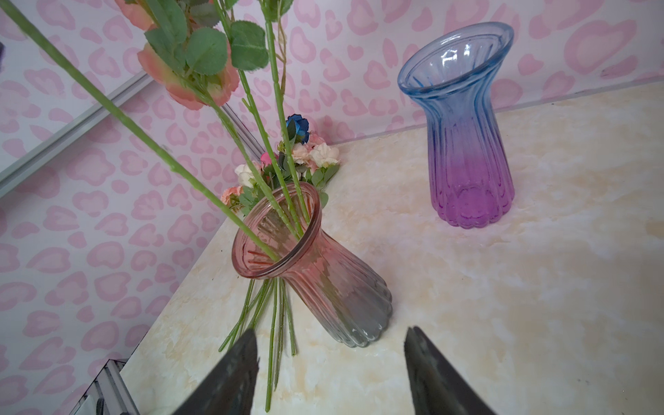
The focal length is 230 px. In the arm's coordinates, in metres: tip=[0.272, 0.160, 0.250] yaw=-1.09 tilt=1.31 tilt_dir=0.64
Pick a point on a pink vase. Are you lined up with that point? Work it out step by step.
Pink vase: at (342, 290)
Where the gripper would land if lowered vertically: (442, 413)
Error right in the picture ≈ -0.053 m
Error up in the picture ≈ 0.092 m
Picture right, in the arm's axes = (cos(yaw), sin(yaw)) = (cos(-1.09), sin(-1.09)) = (0.462, -0.887)
Picture up, in the arm's axes = (-sin(yaw), cos(yaw)) = (0.887, 0.462)
Move = error right × picture right + error up × picture up = -0.053 × (0.462, -0.887) + 0.092 × (0.887, 0.462) = (0.057, 0.090) m
New position = tip + move = (0.272, 0.160) + (0.057, 0.090) = (0.329, 0.250) m
Length of the move = √(0.057² + 0.090²) = 0.107 m
Lined up (within 0.02 m)? 0.107 ≥ 0.02, so no
